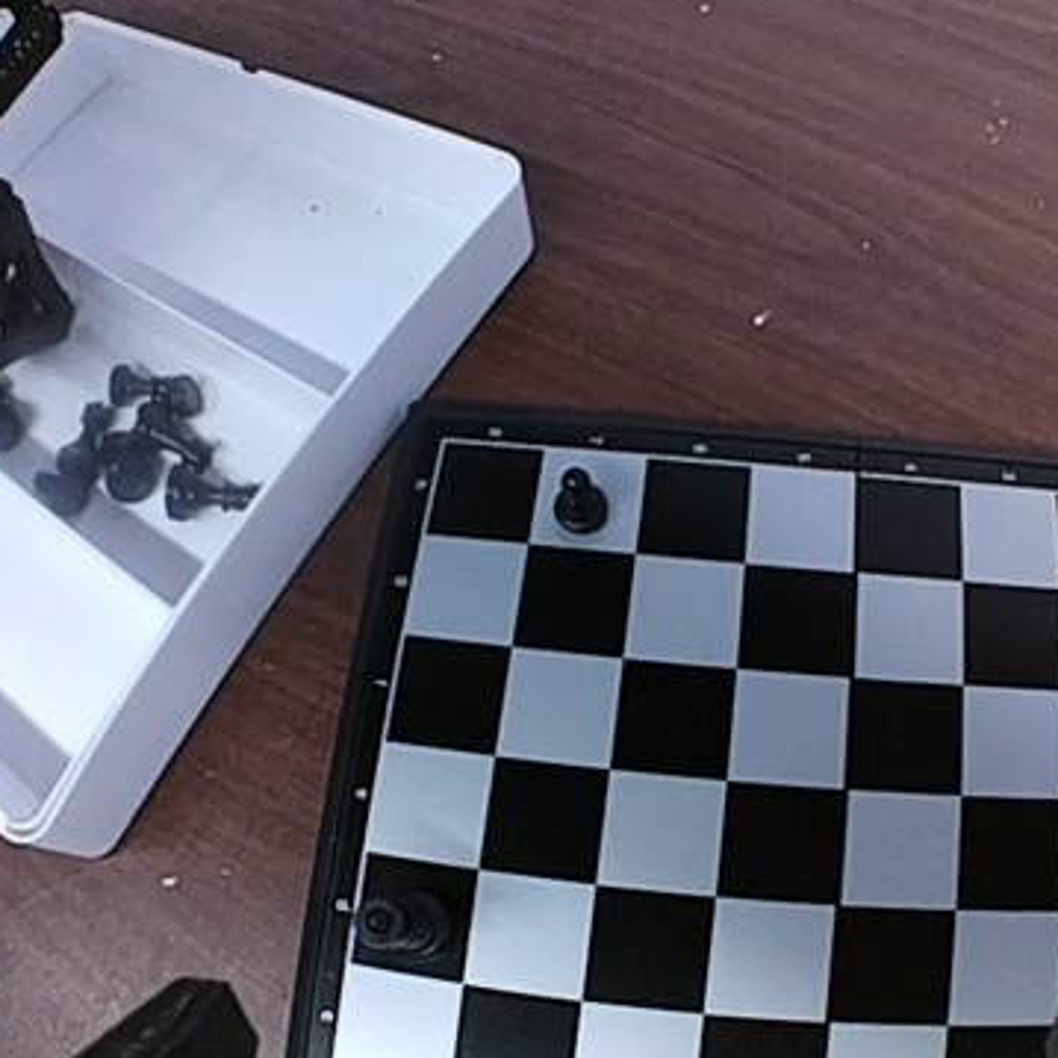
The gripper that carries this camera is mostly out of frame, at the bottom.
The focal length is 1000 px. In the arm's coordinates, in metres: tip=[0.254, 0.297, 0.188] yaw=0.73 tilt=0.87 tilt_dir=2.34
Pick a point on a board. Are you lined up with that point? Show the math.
Board: pixel (800, 729)
Going straight down, the gripper lands at: (680, 1006)
Offset right in the picture ≈ 0.034 m
Offset up in the picture ≈ 0.074 m
Picture right, in the arm's axes = (cos(yaw), sin(yaw)) = (cos(0.73), sin(0.73)) = (0.745, 0.667)
Picture up, in the arm's axes = (-sin(yaw), cos(yaw)) = (-0.667, 0.745)
Move = offset right * picture right + offset up * picture up = 0.034 * (0.745, 0.667) + 0.074 * (-0.667, 0.745) = (-0.024, 0.078) m
Goal = tip + move = (0.254, 0.297) + (-0.024, 0.078) = (0.230, 0.375) m
Distance to move = sqrt((-0.024)^2 + 0.078^2) = 0.082 m
Lined up (within 0.02 m)? 0.082 >= 0.02, so no
